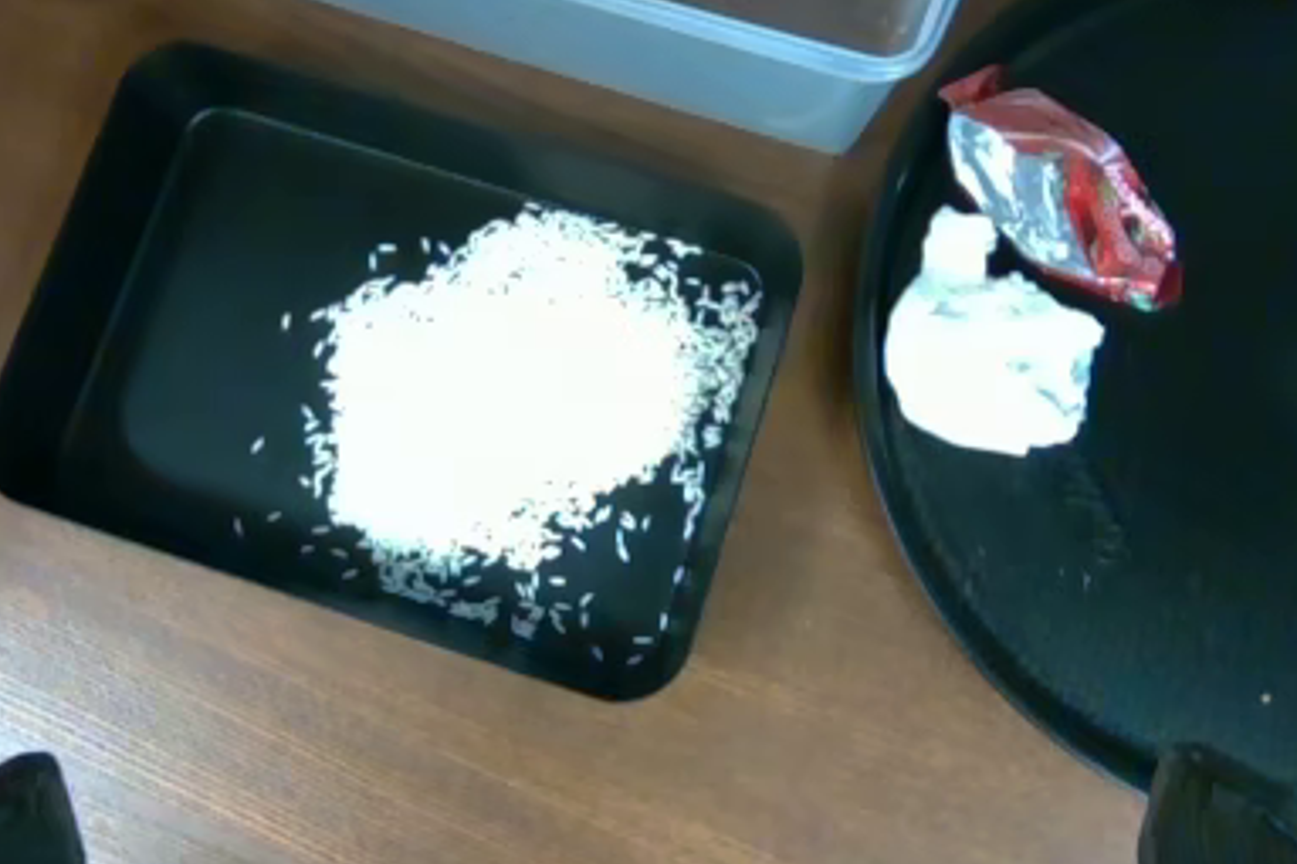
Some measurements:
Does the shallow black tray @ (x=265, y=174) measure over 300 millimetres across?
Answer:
no
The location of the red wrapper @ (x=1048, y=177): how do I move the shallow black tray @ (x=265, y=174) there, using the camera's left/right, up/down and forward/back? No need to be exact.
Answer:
right by 302 millimetres, then down by 12 millimetres, then back by 47 millimetres
